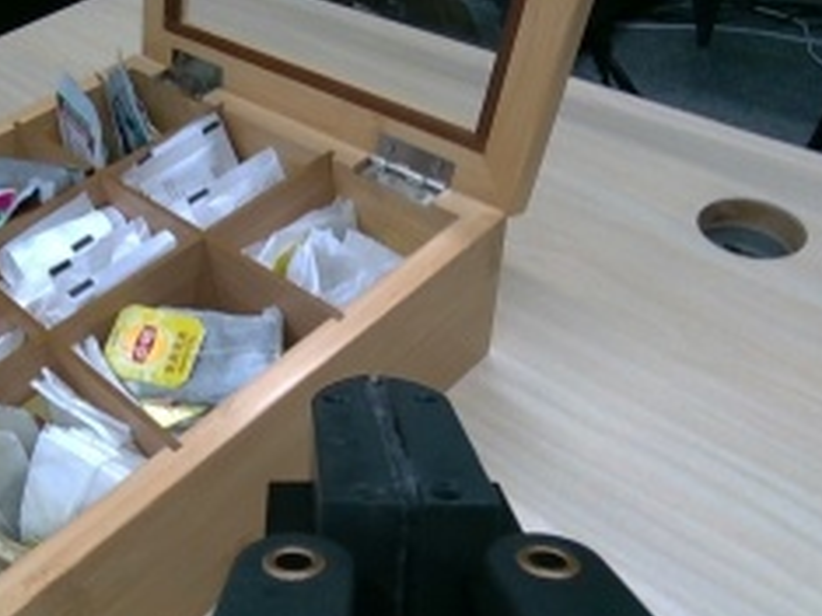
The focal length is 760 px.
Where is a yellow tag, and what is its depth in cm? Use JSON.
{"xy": [155, 341], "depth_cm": 26.6}
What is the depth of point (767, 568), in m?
0.26
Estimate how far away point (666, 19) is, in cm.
186.3
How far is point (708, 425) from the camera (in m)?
0.30
